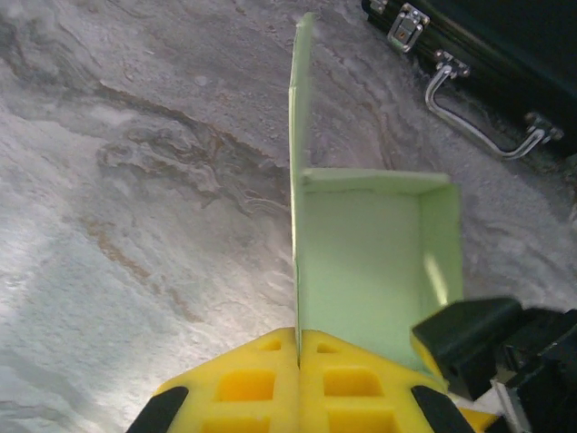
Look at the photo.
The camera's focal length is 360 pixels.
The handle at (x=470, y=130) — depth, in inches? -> 12.4
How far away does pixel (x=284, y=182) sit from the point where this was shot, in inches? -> 11.9
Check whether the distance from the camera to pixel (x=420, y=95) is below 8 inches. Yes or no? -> No
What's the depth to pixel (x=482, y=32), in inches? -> 10.9
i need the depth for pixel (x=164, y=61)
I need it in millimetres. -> 318
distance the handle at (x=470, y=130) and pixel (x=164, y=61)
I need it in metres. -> 0.280
